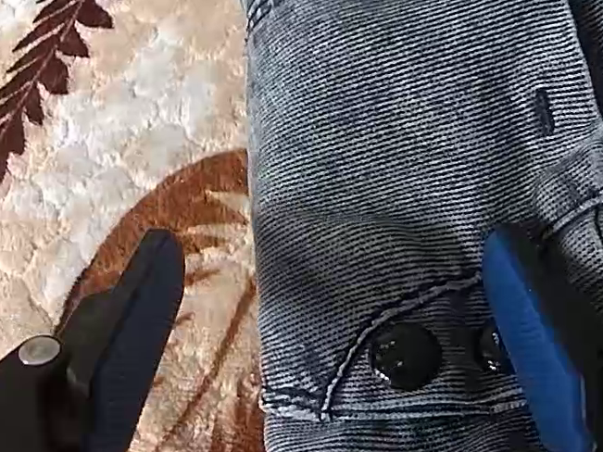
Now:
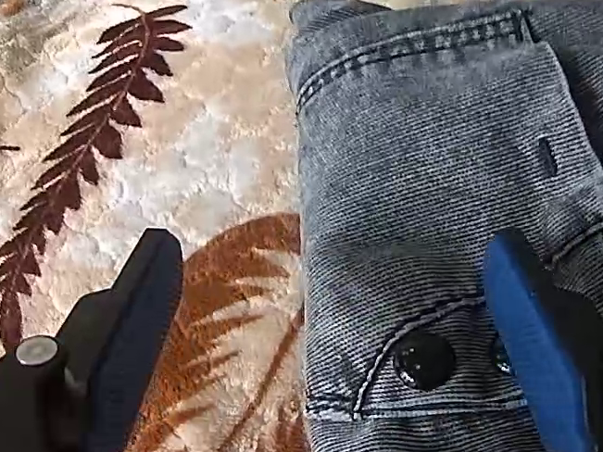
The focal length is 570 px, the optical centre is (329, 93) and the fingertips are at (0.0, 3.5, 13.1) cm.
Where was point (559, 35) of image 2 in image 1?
out of view
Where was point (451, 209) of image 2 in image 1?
[431, 173]
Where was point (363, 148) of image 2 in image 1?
[323, 92]
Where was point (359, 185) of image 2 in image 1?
[320, 140]
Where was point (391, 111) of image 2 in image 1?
[358, 45]
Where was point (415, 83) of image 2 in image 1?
[386, 5]
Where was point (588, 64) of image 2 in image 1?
out of view
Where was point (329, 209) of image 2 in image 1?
[283, 167]
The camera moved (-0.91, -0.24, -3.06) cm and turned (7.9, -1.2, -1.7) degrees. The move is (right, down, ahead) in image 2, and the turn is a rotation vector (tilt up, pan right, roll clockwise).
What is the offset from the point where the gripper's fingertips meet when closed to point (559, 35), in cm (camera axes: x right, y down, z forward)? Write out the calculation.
Same point in image 1: out of view, so can't triangulate
Depth by eye ≈ 17.2 cm
Right of the camera ≈ 7.4 cm
Down from the camera ≈ -1.8 cm
Offset = (right, down, depth) - fingertips = (7.4, -1.8, 17.2) - (0.0, 3.5, 13.1) = (7.4, -5.3, 4.1) cm
Would closing now pinch that exact spot? no
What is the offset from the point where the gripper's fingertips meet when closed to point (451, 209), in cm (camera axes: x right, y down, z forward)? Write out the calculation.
Same point in image 1: (431, 173)
Lens distortion: too large to triangulate
Depth by eye ≈ 14.3 cm
Right of the camera ≈ 3.2 cm
Down from the camera ≈ 3.0 cm
Offset = (right, down, depth) - fingertips = (3.2, 3.0, 14.3) - (0.0, 3.5, 13.1) = (3.2, -0.5, 1.2) cm
Would closing now pinch that exact spot? maybe
